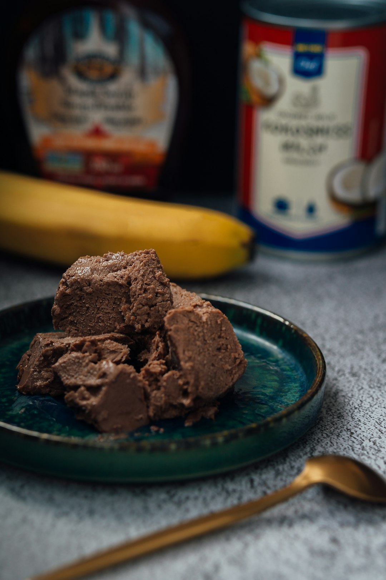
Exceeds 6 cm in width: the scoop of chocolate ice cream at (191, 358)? No.
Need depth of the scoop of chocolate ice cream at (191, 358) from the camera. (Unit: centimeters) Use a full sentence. Looking through the camera, the scoop of chocolate ice cream at (191, 358) is about 44.8 cm away.
